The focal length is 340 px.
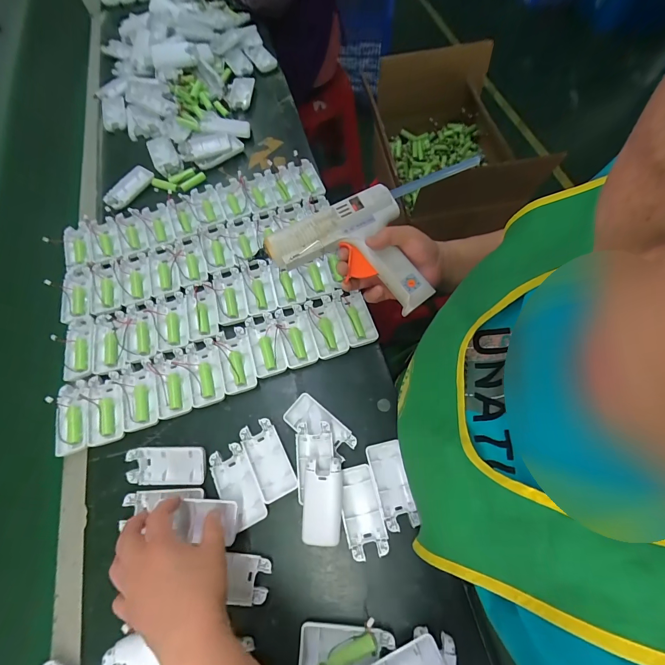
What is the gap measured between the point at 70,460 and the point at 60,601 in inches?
5.97

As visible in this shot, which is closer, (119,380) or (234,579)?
(234,579)

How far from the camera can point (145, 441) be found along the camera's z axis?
0.448 metres

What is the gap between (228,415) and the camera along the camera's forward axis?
1.512 ft

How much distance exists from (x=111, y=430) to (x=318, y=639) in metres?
0.350

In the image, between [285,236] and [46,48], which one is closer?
[285,236]

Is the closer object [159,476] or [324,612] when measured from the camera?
[324,612]

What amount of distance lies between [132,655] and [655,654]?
0.416 meters

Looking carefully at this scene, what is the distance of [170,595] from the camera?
0.277 meters

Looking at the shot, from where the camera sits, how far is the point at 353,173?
5.288 feet

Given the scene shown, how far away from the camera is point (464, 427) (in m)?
0.278

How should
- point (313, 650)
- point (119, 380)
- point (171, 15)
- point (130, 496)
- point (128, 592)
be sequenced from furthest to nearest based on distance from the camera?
point (171, 15), point (119, 380), point (130, 496), point (313, 650), point (128, 592)

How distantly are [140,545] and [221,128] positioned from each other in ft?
2.371

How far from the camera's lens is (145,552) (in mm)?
303

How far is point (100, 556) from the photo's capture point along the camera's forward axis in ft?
1.310

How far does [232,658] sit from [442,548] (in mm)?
183

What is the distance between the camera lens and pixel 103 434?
444 mm

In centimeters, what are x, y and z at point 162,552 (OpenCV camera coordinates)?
(-14.9, 19.3, 29.7)

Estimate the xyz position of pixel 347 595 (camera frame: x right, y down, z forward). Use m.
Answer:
(0.017, 0.291, 0.374)

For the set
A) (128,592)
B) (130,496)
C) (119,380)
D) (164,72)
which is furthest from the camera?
(164,72)

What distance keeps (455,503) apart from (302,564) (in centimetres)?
22.2

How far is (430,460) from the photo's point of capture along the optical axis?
302 millimetres

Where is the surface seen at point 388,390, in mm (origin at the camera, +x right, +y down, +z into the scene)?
(78, 80, 467)
